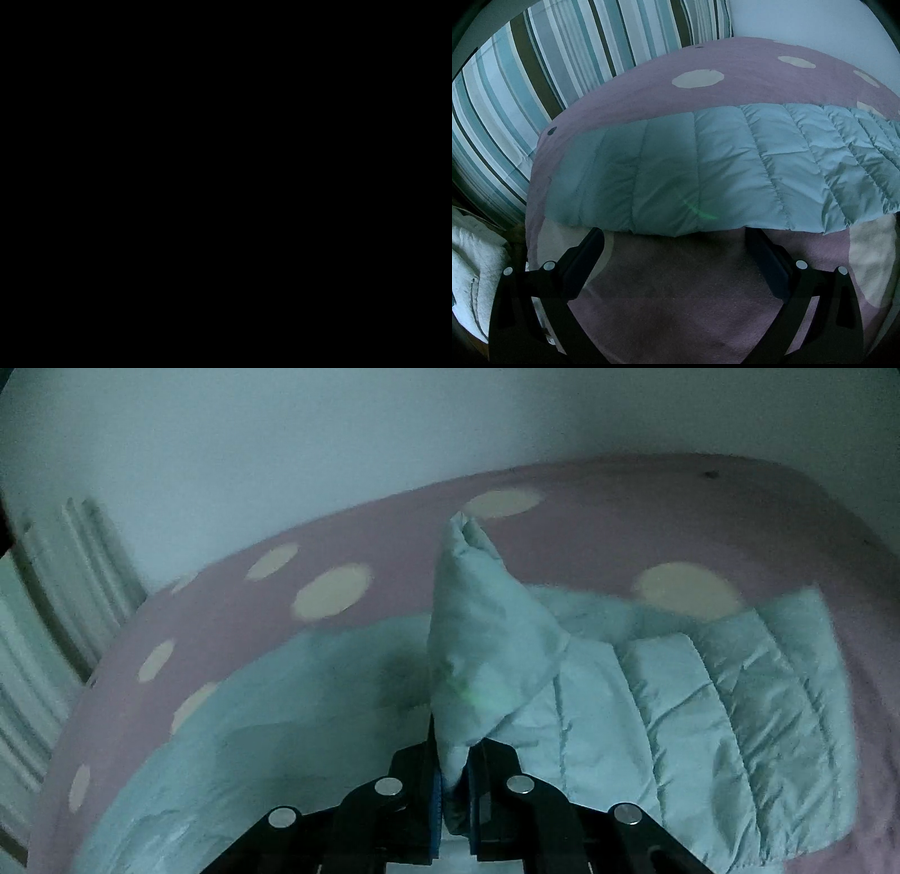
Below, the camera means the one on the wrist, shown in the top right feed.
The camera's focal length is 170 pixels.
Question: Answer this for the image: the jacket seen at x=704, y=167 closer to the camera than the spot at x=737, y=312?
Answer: Nope.

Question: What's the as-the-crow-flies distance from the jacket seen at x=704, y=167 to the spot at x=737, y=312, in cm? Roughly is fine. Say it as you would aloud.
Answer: Ten centimetres.

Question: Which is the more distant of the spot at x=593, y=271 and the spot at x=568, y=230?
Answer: The spot at x=568, y=230.

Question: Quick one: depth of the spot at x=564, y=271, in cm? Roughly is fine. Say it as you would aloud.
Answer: Six centimetres.

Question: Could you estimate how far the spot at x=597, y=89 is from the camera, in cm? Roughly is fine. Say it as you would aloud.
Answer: Forty-five centimetres.

